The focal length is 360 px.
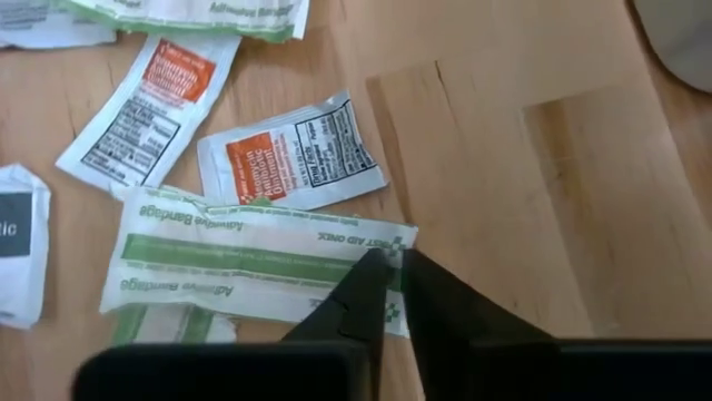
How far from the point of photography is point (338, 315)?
65 millimetres

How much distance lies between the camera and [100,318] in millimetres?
93

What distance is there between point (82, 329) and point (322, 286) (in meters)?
0.06

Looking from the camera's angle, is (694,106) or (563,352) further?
(694,106)

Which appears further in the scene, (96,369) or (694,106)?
(694,106)

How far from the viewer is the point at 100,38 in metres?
0.09

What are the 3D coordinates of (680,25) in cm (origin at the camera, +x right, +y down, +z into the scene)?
(7.9, -4.4, 8.8)

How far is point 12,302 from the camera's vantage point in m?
0.09

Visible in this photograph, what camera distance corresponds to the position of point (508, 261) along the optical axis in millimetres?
93

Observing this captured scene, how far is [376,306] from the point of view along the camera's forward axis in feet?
0.23

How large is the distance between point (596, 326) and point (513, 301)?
0.02 meters

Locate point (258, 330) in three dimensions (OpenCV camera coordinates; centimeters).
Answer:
(-2.7, 3.4, 9.4)

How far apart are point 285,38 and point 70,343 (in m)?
0.10

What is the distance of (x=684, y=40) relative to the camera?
8.9 cm

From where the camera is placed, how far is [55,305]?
0.09 meters

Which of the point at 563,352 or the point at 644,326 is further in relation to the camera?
the point at 644,326

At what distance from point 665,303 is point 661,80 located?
59 millimetres
